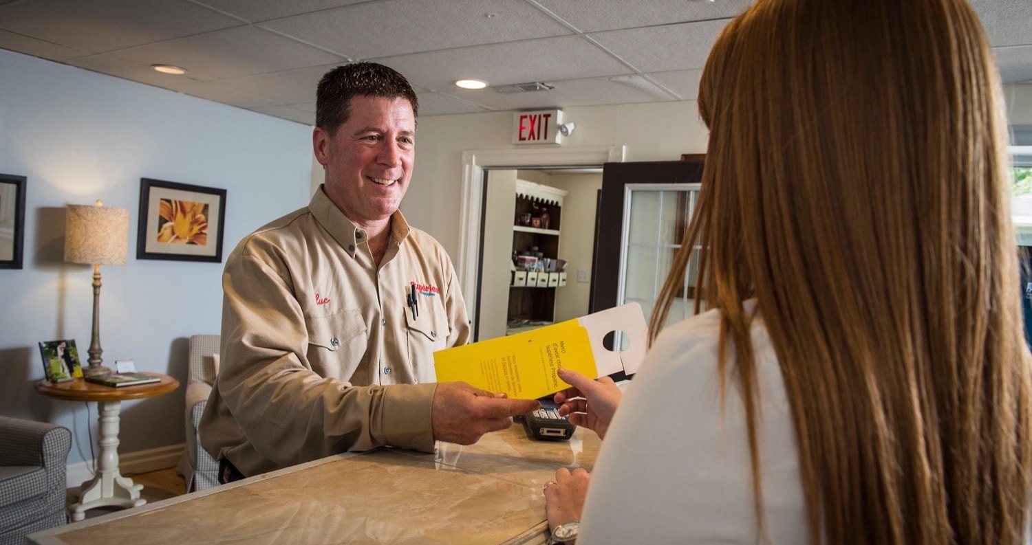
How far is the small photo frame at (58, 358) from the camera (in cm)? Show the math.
Edges: (57, 340), (65, 381)
Physical size ~ 23.4 cm
Size in the image = sqrt((65 - 57)**2 + (381 - 340)**2) = 42 px
Focal length ~ 710 px
Distance = focal length * physical size / size in the image = 710 * 23.4 / 42 = 395.6 cm
